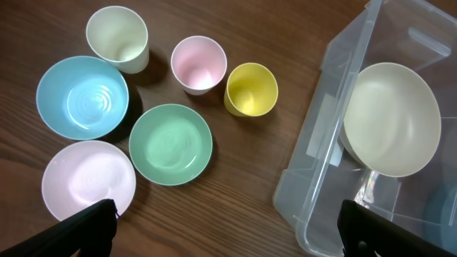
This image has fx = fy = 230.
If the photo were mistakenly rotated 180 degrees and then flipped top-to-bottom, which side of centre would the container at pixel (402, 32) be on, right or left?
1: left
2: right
1
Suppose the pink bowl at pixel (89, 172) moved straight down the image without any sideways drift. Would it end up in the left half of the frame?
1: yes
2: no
1
